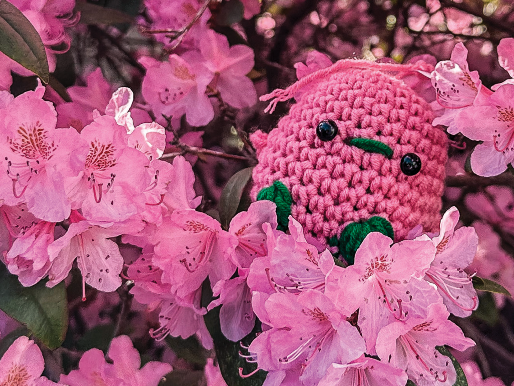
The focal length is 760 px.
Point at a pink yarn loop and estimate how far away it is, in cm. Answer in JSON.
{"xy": [333, 70], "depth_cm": 37.5}
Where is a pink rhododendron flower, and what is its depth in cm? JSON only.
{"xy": [385, 284], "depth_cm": 32.2}
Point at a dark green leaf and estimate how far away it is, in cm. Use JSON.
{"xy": [233, 195], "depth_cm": 39.1}
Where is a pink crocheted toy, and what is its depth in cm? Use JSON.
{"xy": [353, 155], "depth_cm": 34.0}
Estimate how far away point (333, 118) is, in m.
0.35
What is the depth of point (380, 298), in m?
0.32
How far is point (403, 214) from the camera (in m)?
0.34
